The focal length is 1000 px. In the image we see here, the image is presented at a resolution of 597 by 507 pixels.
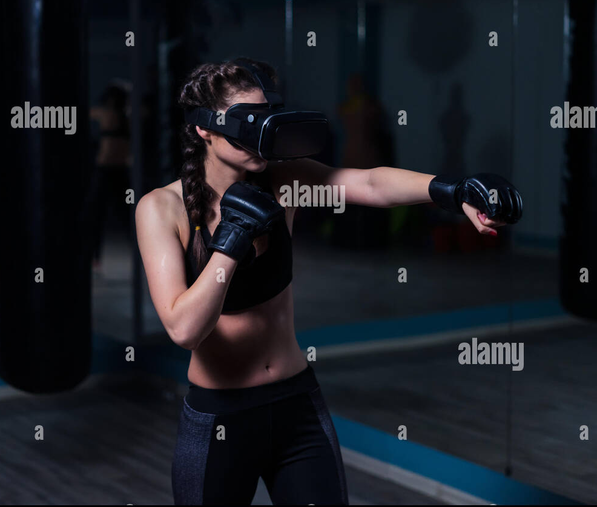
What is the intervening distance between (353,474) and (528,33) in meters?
1.73

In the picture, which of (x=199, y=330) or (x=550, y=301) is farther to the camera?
(x=550, y=301)

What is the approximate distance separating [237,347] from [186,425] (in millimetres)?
184

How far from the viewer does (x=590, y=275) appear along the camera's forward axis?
130 inches

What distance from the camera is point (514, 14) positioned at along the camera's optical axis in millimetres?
3474

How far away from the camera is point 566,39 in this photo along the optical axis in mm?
3327

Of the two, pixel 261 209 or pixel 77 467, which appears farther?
pixel 77 467

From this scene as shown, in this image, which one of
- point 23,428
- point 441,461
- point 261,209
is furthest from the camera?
point 23,428

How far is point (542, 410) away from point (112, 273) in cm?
267

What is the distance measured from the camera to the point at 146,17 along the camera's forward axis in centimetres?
502

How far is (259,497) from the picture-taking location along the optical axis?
3539 millimetres

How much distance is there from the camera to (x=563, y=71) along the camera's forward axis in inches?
131

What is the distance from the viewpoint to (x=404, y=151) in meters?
4.60

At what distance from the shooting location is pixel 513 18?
3.52 m

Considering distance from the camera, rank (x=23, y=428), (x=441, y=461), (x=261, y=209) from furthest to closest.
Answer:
(x=23, y=428), (x=441, y=461), (x=261, y=209)

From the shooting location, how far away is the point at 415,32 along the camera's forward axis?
4452 mm

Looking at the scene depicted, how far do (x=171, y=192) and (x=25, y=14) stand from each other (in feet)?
4.32

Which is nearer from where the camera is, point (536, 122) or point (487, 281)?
point (536, 122)

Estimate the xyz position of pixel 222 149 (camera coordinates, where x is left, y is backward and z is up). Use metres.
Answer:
(0.14, -1.81, 0.19)

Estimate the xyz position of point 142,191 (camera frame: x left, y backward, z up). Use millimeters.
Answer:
(794, -5095, 318)

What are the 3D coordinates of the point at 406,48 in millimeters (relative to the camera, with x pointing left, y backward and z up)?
(-494, -4543, 936)

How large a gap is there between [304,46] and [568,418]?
2.22 m

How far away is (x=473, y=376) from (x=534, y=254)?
0.56 metres
